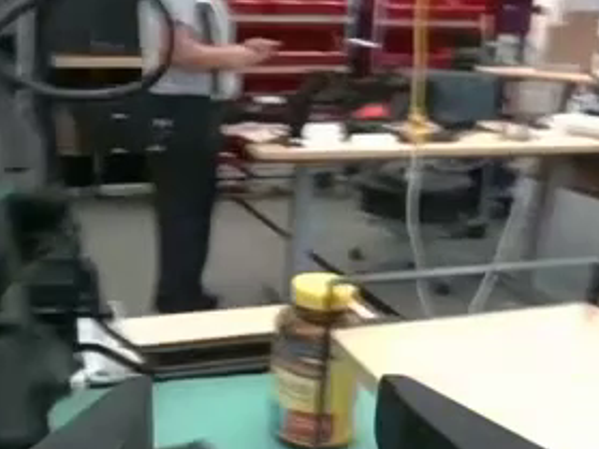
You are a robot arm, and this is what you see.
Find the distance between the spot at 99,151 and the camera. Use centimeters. 375.0
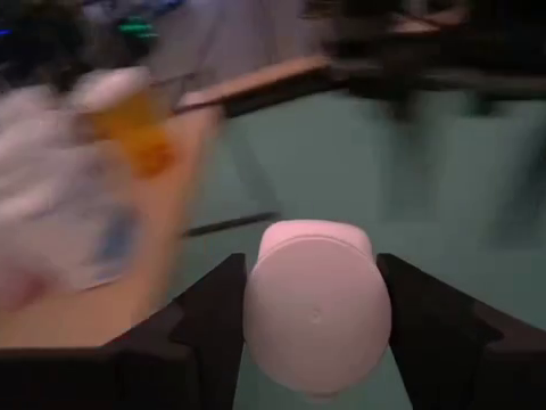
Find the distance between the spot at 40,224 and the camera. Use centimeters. 18.3
